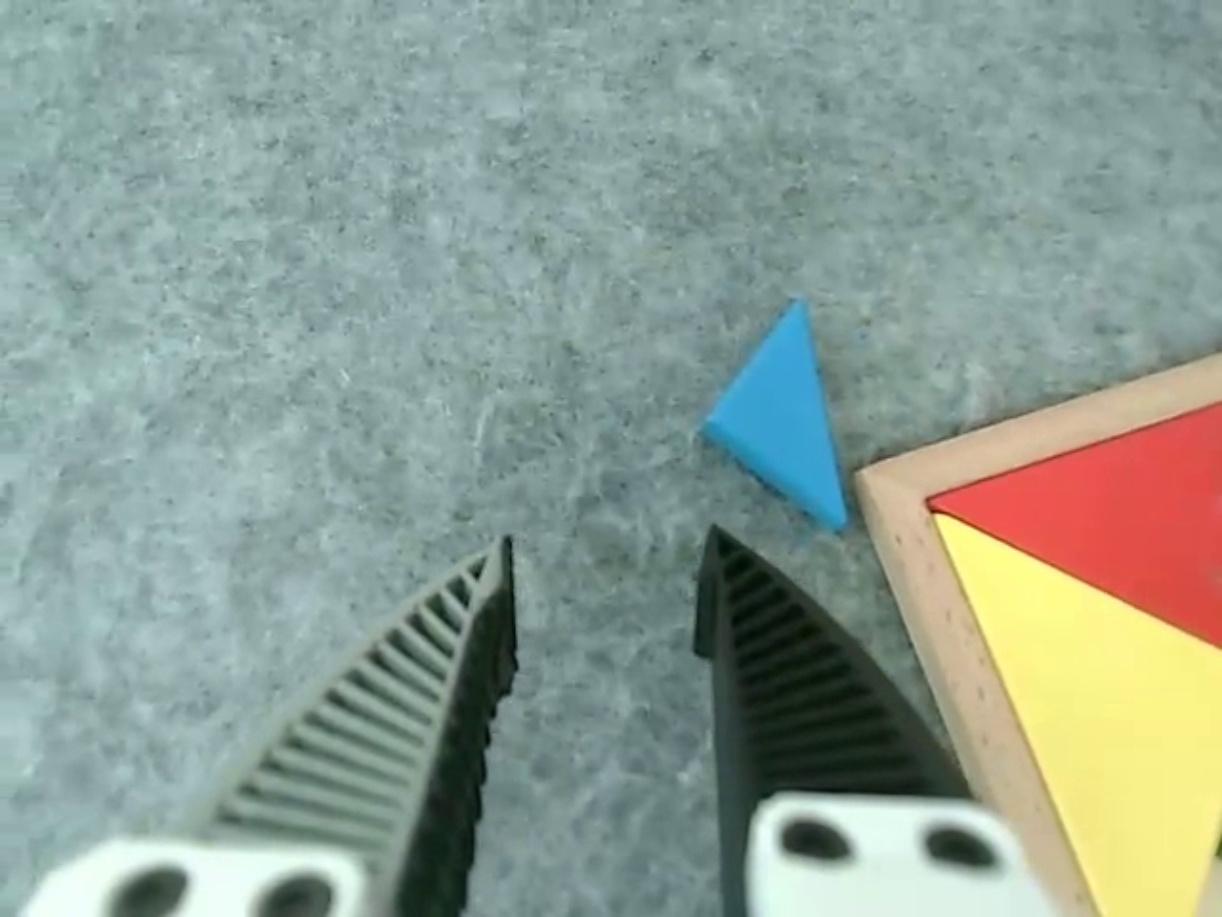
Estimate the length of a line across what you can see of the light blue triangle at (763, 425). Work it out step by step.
True size ≈ 2.4 cm
Opposite edges: (706, 436), (828, 413)
Apparent size = √((828 - 706)² + (436 - 413)²) = 124 px
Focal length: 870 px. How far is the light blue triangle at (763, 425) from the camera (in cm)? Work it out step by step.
Distance = focal length · true size / apparent size = 870 · 2.4 / 124 = 16.8 cm
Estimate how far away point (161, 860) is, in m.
0.07
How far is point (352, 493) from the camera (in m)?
0.16
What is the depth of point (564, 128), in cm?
18.5
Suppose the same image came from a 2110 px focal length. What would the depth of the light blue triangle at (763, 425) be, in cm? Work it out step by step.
Distance = focal length · true size / apparent size = 2110 · 2.4 / 124 = 40.8 cm
